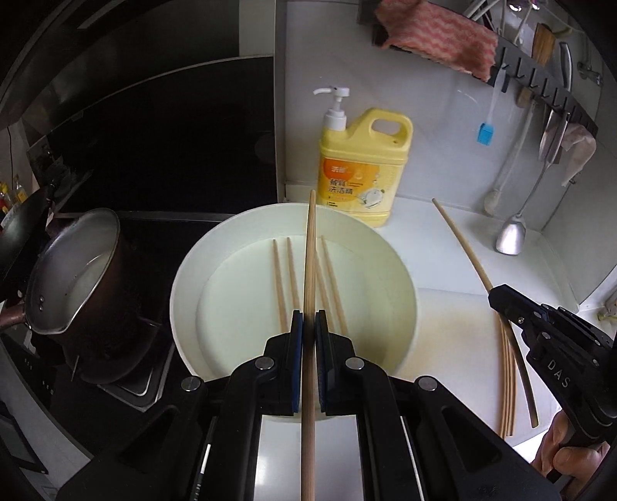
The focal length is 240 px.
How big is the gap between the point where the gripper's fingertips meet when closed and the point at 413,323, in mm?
160

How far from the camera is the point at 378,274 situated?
0.337 meters

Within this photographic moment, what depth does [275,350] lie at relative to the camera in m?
0.090

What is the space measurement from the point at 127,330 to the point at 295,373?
263mm

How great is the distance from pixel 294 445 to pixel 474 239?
52.6cm

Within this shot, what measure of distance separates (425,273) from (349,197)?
0.609ft

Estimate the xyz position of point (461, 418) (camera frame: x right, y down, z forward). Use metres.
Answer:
(0.046, 0.049, 0.048)

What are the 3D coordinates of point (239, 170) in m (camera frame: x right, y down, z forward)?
(-0.115, -0.145, 0.361)

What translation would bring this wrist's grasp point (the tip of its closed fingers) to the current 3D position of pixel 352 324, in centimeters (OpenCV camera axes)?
(5.6, 5.0, 15.8)

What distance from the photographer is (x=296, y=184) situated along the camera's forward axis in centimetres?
46.3

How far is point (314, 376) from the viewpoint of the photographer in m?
0.113

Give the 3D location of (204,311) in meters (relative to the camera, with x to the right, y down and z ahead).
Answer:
(-0.139, 0.071, 0.286)

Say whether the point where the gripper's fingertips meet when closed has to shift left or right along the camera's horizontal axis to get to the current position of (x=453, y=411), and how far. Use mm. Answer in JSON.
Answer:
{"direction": "right", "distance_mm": 45}

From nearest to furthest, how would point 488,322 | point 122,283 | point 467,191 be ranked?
point 122,283 < point 488,322 < point 467,191

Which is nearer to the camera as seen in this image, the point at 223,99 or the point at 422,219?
the point at 223,99

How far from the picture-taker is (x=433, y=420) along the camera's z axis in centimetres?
5.0

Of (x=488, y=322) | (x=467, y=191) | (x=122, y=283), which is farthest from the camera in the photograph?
(x=467, y=191)

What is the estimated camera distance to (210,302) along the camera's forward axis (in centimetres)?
29.6

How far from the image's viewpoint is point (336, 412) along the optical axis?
0.067m

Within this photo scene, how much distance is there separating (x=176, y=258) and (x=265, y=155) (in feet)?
0.767

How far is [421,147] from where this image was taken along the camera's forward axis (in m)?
0.374

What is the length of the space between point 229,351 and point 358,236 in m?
0.238

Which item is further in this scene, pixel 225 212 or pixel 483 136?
pixel 225 212

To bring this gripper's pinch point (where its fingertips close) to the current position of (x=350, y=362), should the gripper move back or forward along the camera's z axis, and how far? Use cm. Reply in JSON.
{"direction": "back", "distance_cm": 5.2}

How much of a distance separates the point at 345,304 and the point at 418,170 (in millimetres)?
307

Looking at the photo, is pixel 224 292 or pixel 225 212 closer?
pixel 224 292

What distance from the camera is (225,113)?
0.934 ft
